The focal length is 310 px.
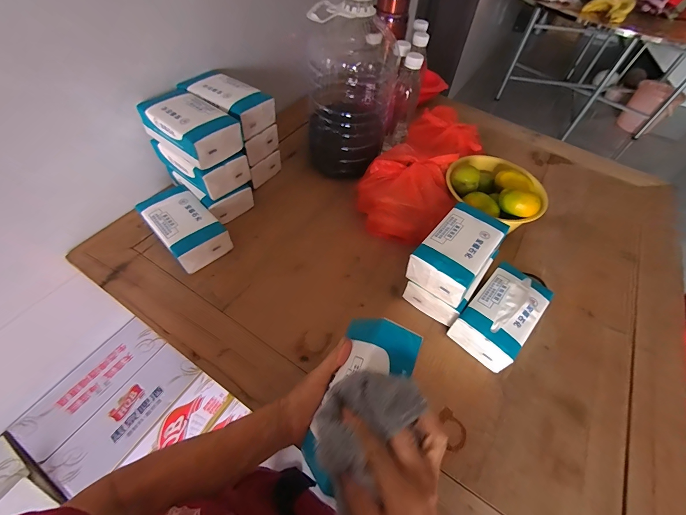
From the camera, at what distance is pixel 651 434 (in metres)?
0.434

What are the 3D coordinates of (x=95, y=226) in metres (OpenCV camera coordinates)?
(-0.471, -0.058, 0.594)

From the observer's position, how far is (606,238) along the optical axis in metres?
0.649

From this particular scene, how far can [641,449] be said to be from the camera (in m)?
0.423

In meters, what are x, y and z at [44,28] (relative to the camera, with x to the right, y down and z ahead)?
(-0.401, -0.308, 0.420)

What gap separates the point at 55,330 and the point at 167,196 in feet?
1.149

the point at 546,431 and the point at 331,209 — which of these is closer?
the point at 546,431

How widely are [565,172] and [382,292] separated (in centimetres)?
62.2

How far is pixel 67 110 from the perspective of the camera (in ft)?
1.637

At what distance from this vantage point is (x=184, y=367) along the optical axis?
68.8cm

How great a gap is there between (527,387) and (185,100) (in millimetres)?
710

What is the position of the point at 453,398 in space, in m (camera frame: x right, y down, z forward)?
(0.157, 0.201, 0.446)

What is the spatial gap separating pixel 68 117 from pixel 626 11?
2.463 m

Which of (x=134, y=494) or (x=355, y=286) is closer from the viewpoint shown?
(x=134, y=494)

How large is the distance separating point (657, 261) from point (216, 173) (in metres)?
0.844

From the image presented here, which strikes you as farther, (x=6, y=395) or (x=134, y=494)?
(x=6, y=395)

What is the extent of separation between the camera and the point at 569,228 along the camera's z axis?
665mm

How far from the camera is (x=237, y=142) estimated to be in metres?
0.533

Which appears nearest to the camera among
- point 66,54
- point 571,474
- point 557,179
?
point 571,474

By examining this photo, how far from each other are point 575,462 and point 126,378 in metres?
0.816

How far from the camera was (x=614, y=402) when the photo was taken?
17.83 inches

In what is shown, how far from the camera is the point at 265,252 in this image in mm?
571

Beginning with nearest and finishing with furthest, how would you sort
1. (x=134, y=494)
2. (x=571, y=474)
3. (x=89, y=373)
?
(x=134, y=494) < (x=571, y=474) < (x=89, y=373)
